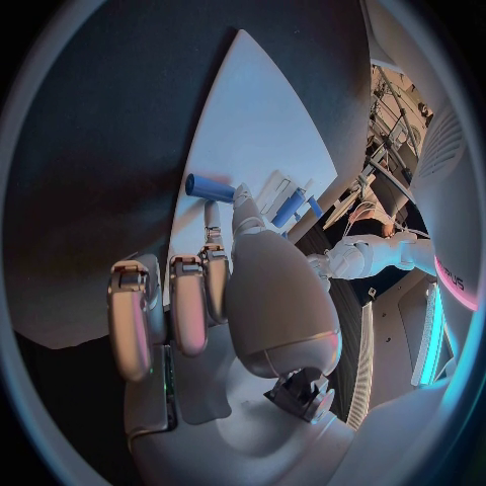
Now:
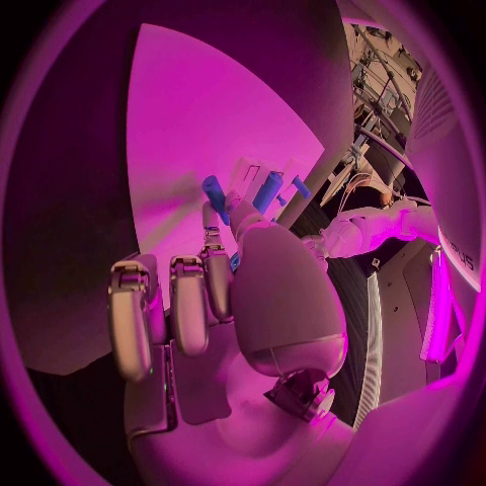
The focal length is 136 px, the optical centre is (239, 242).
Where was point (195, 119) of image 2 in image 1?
[253, 126]
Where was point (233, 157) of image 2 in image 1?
[270, 168]
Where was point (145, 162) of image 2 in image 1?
[203, 149]
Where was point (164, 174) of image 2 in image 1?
[215, 166]
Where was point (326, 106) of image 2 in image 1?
[345, 137]
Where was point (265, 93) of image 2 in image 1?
[305, 119]
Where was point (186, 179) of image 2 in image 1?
[230, 177]
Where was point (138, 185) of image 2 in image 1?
[189, 169]
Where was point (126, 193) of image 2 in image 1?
[175, 173]
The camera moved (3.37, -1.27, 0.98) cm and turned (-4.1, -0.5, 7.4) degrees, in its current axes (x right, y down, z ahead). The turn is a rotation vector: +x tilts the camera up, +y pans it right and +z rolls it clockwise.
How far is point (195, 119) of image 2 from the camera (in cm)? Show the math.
Match in image 1: (253, 126)
Lens distortion: too large to triangulate
Estimated depth ≈ 8.2 cm
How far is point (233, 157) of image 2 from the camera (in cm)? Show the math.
Match in image 1: (270, 168)
Lens distortion: too large to triangulate
Estimated depth ≈ 13.2 cm
